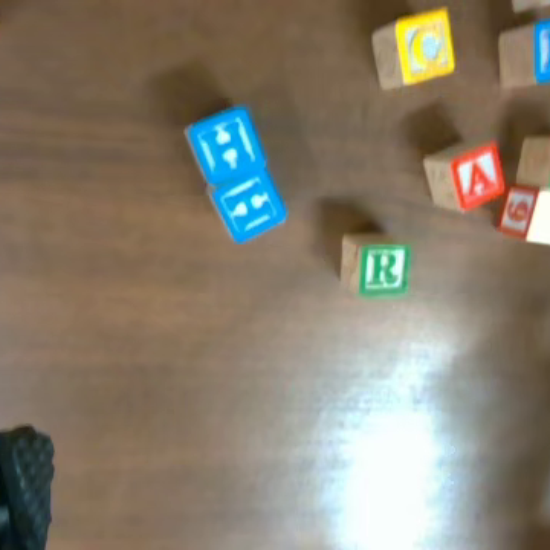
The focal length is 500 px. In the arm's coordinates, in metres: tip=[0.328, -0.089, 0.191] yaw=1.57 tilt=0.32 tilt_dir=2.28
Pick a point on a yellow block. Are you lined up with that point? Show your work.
Yellow block: at (425, 48)
Spot straight below the gripper: (206, 250)
Gap right in the picture: about 0.114 m
Gap up in the picture: about 0.110 m
Picture right, in the arm's axes = (cos(yaw), sin(yaw)) = (cos(1.57), sin(1.57)) = (0.001, 1.000)
Picture up, in the arm's axes = (-sin(yaw), cos(yaw)) = (-1.000, 0.001)
Move = gap right * picture right + gap up * picture up = 0.114 * (0.001, 1.000) + 0.110 * (-1.000, 0.001) = (-0.110, 0.114) m
Target = tip + move = (0.328, -0.089) + (-0.110, 0.114) = (0.218, 0.025) m
Distance to move = sqrt((-0.110)^2 + 0.114^2) = 0.158 m
Lined up (within 0.02 m)? 0.158 >= 0.02, so no
